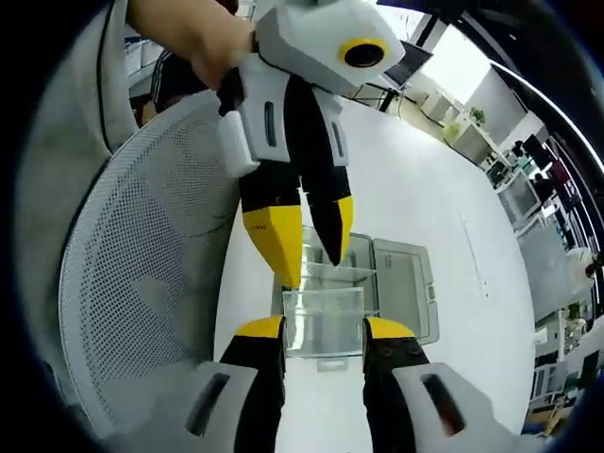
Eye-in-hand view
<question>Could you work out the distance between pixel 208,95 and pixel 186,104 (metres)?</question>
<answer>Straight line: 0.039 metres.</answer>
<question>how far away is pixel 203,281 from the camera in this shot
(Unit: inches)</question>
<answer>I'd say 9.2 inches.</answer>
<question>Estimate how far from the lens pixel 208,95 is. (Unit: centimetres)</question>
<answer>Roughly 19.9 centimetres.</answer>
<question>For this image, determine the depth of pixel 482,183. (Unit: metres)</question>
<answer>It's 0.751 metres away.</answer>
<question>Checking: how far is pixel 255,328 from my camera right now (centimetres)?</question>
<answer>The camera is 8.6 centimetres from pixel 255,328.</answer>
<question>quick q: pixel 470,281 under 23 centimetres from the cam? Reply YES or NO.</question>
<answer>NO.</answer>
